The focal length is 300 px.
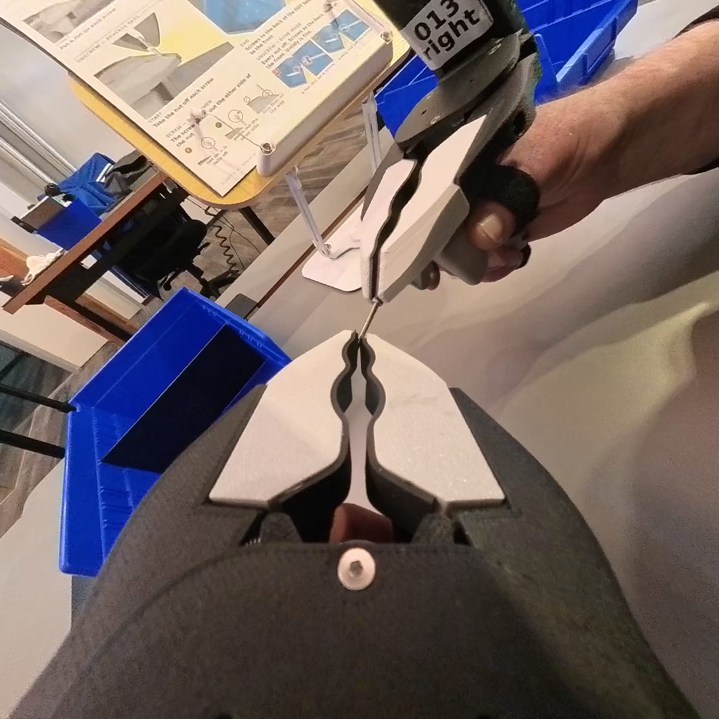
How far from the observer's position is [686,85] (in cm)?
16.0

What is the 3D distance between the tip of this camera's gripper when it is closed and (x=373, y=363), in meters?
0.040

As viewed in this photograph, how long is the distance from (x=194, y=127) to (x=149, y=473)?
0.382 meters

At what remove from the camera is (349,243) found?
0.470 m

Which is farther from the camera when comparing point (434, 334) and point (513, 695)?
point (434, 334)

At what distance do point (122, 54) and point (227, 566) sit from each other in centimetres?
48.7

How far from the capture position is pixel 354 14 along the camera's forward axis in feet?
1.144

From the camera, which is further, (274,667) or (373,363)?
(373,363)

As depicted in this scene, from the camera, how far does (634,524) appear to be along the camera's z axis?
160 millimetres

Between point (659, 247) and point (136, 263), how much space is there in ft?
7.684

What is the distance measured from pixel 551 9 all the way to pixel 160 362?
0.769m

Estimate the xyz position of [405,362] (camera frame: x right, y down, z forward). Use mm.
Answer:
(16, 1, 106)

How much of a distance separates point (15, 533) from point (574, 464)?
0.803 metres

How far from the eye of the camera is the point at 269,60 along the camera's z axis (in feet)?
1.076

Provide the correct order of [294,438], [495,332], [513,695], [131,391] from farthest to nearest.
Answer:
[131,391] → [495,332] → [294,438] → [513,695]

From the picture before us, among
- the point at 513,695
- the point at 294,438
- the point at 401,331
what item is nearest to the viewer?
the point at 513,695

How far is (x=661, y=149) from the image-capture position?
17.8 cm

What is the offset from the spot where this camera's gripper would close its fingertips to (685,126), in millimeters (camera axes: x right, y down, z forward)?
(184, -121, 28)

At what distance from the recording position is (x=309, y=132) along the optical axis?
319 mm

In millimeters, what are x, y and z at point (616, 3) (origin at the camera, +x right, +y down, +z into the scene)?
(330, -457, 387)

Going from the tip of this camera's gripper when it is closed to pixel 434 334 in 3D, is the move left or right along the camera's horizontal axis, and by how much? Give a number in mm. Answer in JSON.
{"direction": "right", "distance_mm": 74}

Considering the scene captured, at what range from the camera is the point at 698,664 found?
12.8 centimetres

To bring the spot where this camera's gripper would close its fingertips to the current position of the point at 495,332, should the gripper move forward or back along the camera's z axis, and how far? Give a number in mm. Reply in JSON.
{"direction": "forward", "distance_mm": 122}

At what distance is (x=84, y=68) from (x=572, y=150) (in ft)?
1.485

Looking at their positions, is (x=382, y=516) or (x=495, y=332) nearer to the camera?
(x=382, y=516)

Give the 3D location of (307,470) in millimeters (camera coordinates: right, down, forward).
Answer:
(-12, 25, 69)

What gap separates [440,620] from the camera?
0.143 ft
